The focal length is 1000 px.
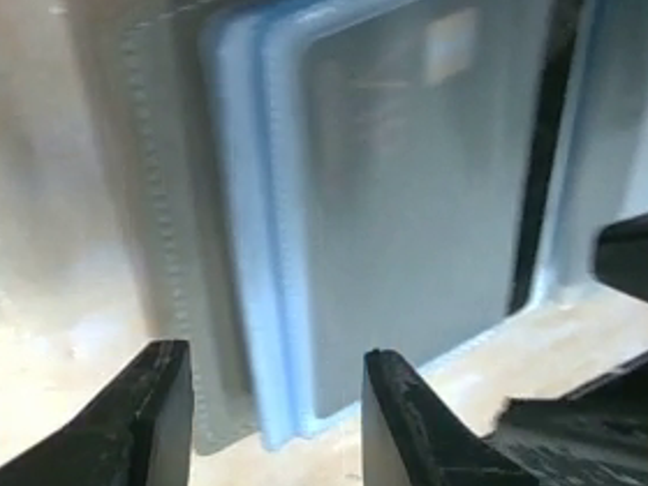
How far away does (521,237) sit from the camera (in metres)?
0.189

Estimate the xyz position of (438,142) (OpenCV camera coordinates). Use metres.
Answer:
(0.018, -0.016, 0.161)

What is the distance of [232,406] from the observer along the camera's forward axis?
192 millimetres

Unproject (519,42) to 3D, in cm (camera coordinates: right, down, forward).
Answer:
(3.0, -3.1, 15.6)

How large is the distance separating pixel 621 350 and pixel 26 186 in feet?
0.592

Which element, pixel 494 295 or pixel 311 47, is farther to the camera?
pixel 494 295

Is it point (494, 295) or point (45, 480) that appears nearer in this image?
point (45, 480)

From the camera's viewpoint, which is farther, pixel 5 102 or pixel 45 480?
pixel 5 102

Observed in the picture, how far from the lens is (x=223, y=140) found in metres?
0.140

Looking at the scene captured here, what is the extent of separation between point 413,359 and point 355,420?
0.038 m

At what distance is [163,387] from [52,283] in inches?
1.71

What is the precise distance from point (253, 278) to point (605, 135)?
69mm

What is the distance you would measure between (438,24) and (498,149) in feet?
0.104

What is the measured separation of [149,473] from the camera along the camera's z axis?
4.00 inches

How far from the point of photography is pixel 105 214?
15.4 centimetres

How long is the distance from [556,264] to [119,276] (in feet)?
0.292

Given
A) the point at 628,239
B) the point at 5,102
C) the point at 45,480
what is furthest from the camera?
the point at 628,239

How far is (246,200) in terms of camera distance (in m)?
0.148

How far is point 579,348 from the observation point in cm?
25.8

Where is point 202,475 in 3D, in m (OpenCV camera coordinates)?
(-0.026, 0.050, 0.212)

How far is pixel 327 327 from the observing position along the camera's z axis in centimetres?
17.5

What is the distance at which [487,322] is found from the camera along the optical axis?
7.95 inches

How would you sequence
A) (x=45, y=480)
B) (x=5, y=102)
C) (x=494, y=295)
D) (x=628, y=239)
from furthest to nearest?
(x=494, y=295) → (x=628, y=239) → (x=5, y=102) → (x=45, y=480)
